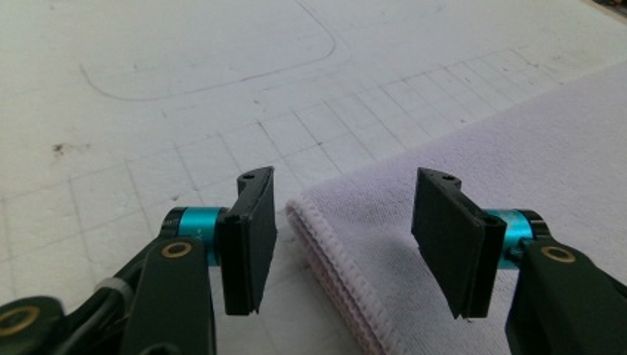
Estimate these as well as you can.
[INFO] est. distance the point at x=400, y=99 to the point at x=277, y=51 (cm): 8
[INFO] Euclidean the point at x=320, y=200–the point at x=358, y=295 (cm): 4
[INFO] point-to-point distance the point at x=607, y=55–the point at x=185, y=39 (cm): 34
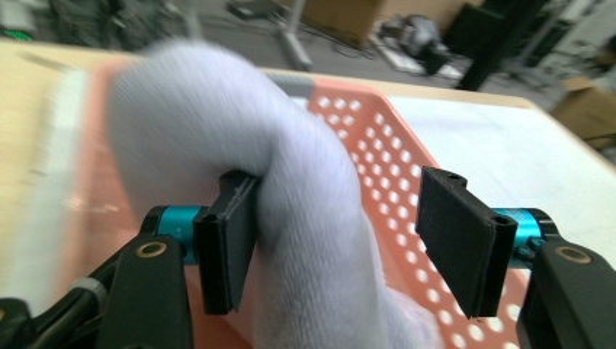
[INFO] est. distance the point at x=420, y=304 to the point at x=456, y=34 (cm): 318
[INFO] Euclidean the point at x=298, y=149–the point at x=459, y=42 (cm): 329
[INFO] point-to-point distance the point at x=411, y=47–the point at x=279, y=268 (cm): 268
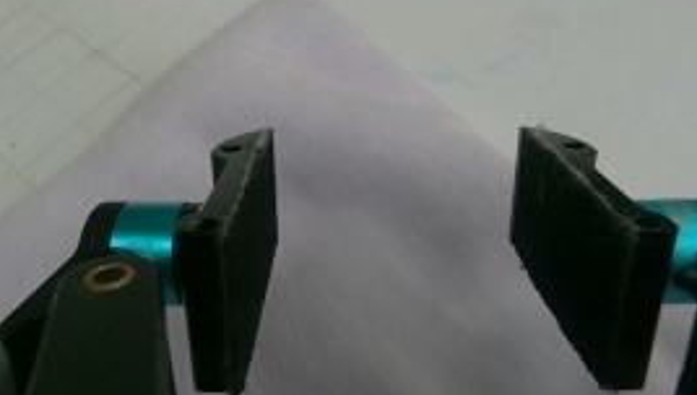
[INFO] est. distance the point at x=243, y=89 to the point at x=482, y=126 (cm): 8
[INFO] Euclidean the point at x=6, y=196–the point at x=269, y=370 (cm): 10
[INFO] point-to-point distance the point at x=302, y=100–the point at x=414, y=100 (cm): 4
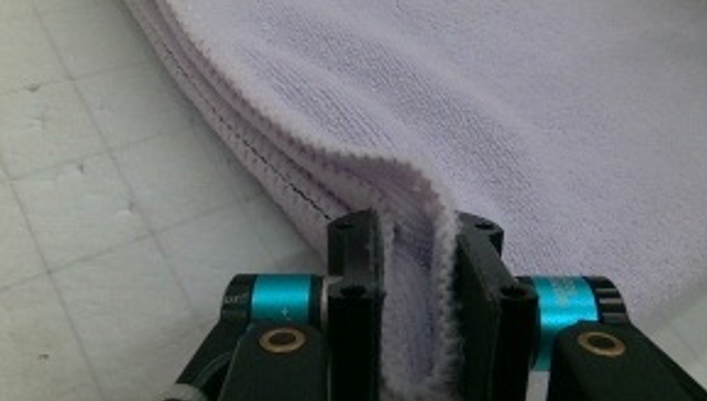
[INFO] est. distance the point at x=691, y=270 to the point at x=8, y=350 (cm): 15
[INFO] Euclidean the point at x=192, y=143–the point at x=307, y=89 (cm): 3
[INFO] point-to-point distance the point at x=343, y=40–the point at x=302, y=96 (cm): 4
